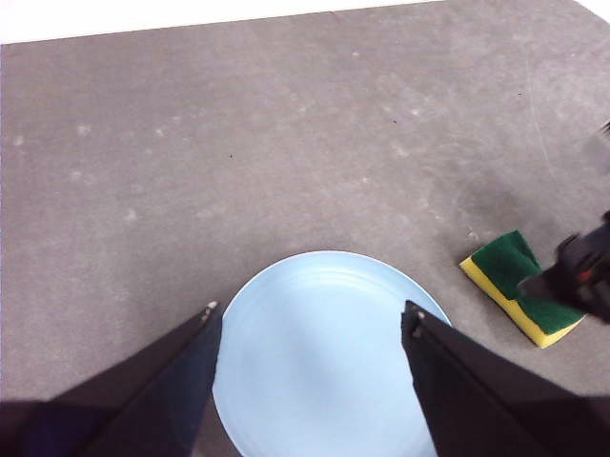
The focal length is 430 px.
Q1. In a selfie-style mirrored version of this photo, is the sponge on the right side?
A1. no

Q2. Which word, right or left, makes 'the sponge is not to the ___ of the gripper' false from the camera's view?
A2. right

